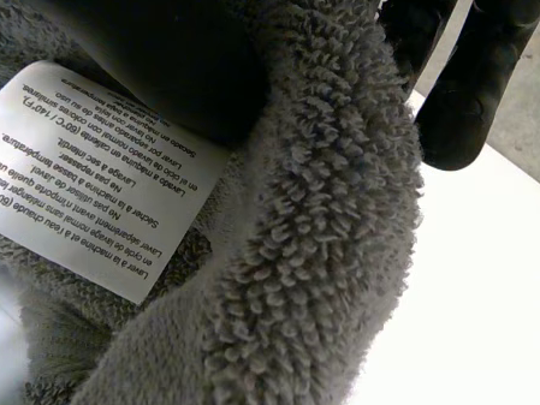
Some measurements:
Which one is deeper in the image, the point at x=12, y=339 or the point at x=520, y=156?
the point at x=520, y=156
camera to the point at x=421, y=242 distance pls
29.8cm
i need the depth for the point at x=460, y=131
11.2cm
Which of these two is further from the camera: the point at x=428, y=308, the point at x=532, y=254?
the point at x=532, y=254
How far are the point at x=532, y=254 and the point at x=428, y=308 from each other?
18.5cm
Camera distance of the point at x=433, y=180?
38.4cm
